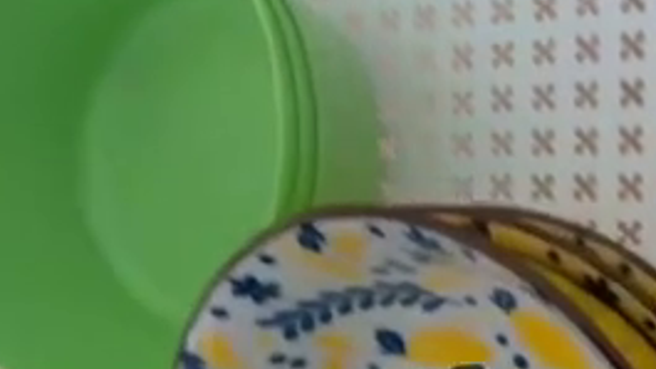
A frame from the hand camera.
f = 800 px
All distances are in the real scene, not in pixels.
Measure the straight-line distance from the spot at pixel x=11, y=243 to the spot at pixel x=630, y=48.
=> approx. 16.8 centimeters
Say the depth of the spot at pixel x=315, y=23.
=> approx. 19.6 centimeters
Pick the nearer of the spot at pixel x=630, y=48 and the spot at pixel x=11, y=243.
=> the spot at pixel x=630, y=48
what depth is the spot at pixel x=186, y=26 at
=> approx. 23.5 centimeters
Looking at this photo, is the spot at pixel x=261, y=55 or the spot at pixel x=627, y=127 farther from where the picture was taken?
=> the spot at pixel x=261, y=55
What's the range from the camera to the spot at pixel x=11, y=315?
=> approx. 22.5 centimeters
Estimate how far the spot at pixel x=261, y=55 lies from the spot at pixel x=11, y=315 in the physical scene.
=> approx. 9.2 centimeters
